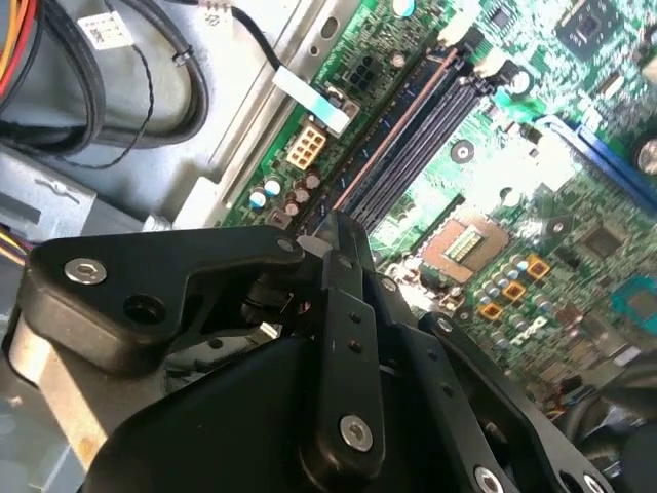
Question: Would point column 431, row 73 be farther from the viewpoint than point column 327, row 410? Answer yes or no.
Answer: yes

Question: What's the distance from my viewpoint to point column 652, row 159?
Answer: approx. 200 mm

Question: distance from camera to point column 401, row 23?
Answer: approx. 171 mm

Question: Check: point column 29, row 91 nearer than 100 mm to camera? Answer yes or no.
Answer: no

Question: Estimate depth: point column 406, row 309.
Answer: approx. 114 mm

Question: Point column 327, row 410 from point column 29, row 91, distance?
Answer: approx. 211 mm

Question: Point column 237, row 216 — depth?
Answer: approx. 213 mm

